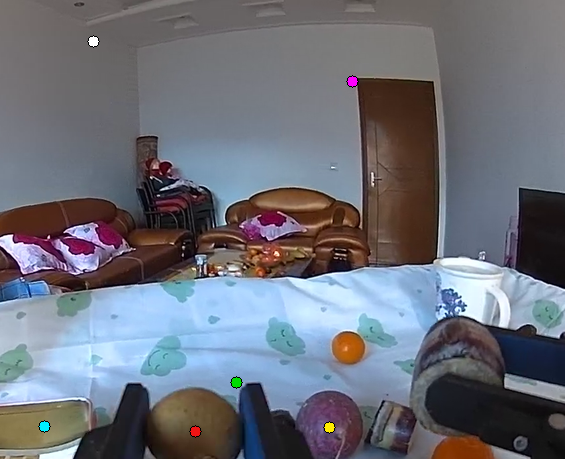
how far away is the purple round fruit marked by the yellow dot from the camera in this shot 24.0 centimetres
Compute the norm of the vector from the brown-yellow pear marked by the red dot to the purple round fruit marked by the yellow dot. 17.5 centimetres
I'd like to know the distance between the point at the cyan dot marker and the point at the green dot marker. 19.0 centimetres
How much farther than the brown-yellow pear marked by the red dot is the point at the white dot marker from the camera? 363.8 centimetres
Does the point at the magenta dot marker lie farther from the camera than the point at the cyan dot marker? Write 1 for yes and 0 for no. 1
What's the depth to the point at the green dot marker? 37.2 centimetres
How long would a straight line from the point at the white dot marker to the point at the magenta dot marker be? 285.2 centimetres
